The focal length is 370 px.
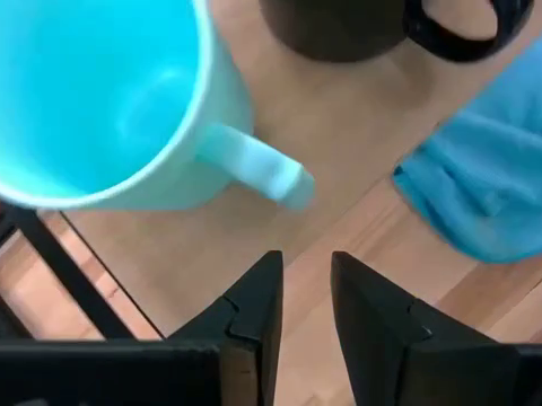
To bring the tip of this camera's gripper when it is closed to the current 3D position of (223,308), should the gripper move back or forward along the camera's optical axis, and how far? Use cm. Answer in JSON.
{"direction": "back", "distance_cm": 4.0}

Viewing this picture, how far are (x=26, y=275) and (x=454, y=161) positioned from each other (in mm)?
406

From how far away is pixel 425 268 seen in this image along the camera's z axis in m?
0.305

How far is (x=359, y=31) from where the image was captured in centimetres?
15.4

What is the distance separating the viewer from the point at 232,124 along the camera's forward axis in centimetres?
12.8

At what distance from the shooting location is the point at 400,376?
0.060 m

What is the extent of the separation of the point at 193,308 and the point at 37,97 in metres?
0.115

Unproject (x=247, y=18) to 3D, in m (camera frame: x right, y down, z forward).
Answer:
(-0.012, -0.097, 0.193)

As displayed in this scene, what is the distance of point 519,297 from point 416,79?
0.740 feet

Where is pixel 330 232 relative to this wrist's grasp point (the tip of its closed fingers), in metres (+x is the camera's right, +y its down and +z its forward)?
(0.039, 0.006, 0.208)

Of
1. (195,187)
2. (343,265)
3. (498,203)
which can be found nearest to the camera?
(343,265)

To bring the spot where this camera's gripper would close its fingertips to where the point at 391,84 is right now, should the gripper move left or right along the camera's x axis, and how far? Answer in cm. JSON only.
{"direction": "right", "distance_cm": 4.6}

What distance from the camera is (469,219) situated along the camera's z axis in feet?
0.956

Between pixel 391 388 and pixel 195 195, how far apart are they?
11.6 centimetres

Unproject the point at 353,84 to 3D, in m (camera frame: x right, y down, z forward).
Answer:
(0.042, -0.059, 0.182)

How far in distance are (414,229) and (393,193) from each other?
0.035 meters

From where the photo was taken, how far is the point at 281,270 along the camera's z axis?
0.094m

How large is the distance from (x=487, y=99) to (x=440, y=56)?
0.515ft

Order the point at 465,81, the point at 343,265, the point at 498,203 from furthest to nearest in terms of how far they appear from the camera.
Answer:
the point at 498,203, the point at 465,81, the point at 343,265

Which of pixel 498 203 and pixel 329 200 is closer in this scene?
pixel 329 200

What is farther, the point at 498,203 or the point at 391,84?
the point at 498,203

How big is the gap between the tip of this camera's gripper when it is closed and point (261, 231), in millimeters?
77

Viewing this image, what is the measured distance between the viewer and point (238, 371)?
0.132 ft

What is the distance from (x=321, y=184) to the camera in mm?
182

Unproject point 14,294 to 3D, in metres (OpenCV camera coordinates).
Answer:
(-0.255, 0.091, 0.364)

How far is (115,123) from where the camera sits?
18.4 cm

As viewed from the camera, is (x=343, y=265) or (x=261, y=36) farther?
(x=261, y=36)
